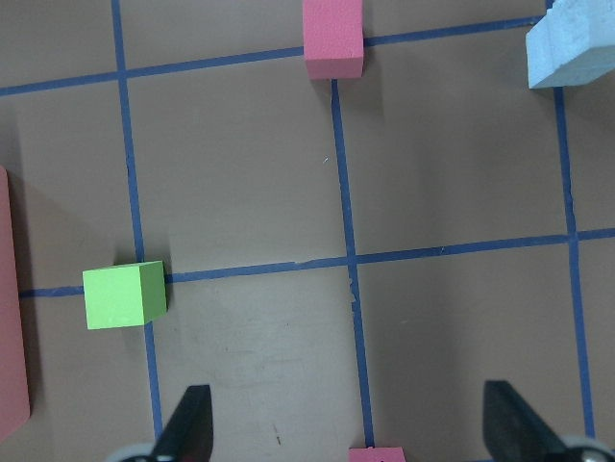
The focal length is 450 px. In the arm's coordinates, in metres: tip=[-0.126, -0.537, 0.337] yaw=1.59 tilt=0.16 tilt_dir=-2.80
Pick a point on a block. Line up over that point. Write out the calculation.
Block: pixel (332, 21)
Where the gripper would land: (340, 294)
Error right in the picture ~ -0.001 m
Error up in the picture ~ 0.274 m
Picture right, in the arm's axes = (cos(yaw), sin(yaw)) = (cos(1.59), sin(1.59)) = (-0.019, 1.000)
Picture up, in the arm's axes = (-sin(yaw), cos(yaw)) = (-1.000, -0.019)
Move = error right * picture right + error up * picture up = -0.001 * (-0.019, 1.000) + 0.274 * (-1.000, -0.019) = (-0.274, -0.006) m
Target = tip + move = (-0.126, -0.537) + (-0.274, -0.006) = (-0.400, -0.543) m
Distance to move = sqrt((-0.274)**2 + (-0.006)**2) = 0.274 m
Lined up to begin with (within 0.02 m)? 0.274 >= 0.02, so no
